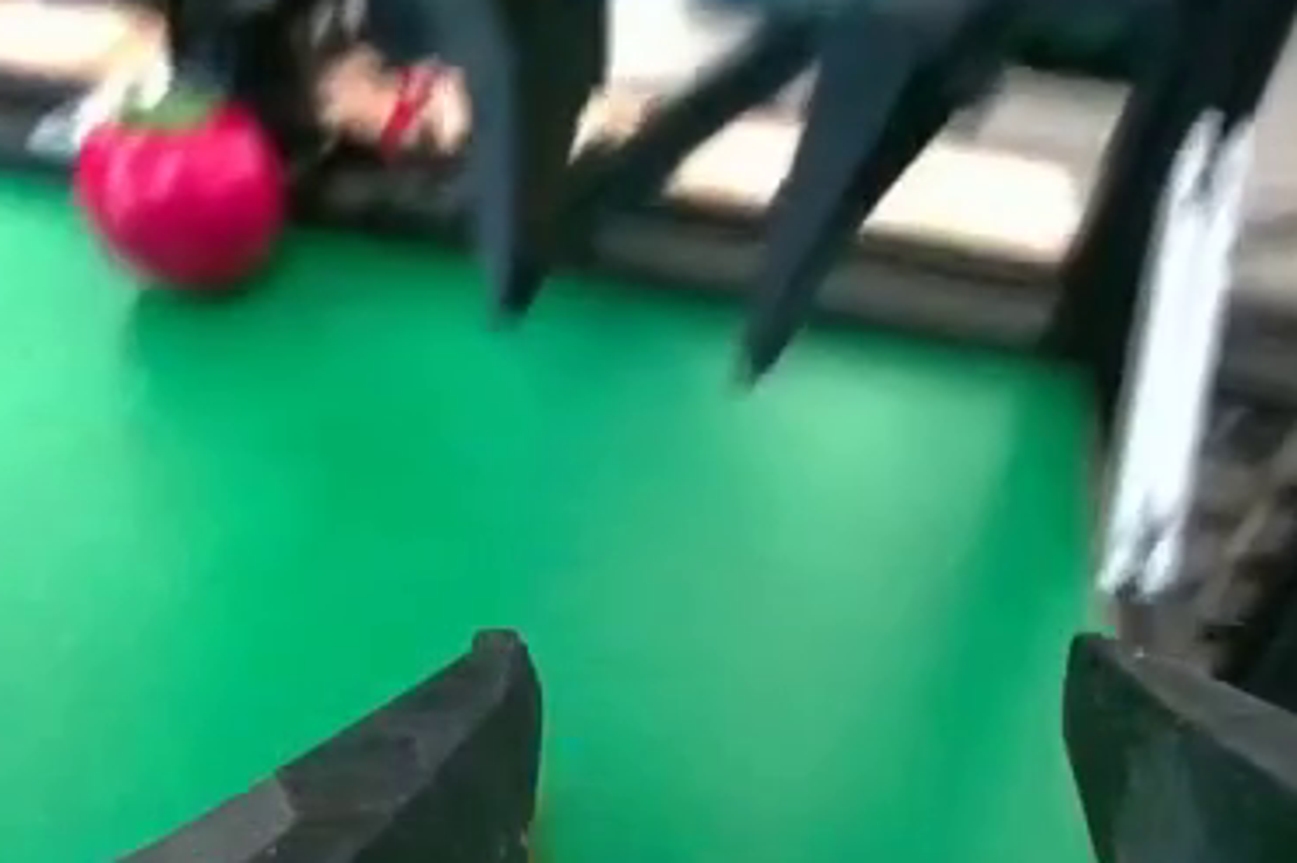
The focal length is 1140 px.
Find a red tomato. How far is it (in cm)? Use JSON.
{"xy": [180, 169], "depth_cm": 40.4}
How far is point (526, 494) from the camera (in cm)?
37.0
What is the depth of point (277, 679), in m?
0.303
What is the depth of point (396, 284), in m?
0.456
